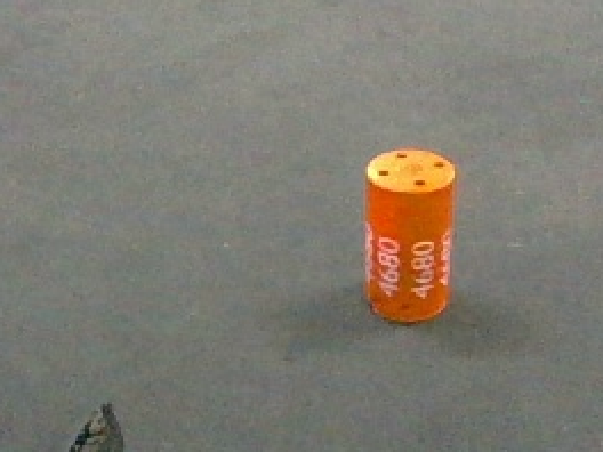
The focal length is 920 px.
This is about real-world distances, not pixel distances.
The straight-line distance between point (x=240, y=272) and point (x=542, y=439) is 205mm.
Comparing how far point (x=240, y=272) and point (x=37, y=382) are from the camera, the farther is point (x=240, y=272).
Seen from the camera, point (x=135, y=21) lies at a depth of 956mm.
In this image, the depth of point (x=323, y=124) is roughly 724mm.
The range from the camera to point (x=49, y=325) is 496mm.
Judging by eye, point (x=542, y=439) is 409mm from the camera.
